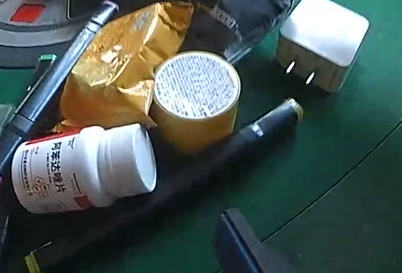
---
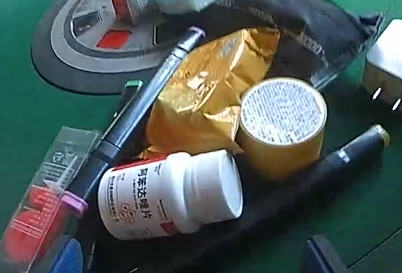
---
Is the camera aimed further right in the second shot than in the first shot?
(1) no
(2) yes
(1) no
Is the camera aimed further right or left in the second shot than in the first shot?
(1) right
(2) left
(2) left
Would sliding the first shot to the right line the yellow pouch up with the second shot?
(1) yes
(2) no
(1) yes
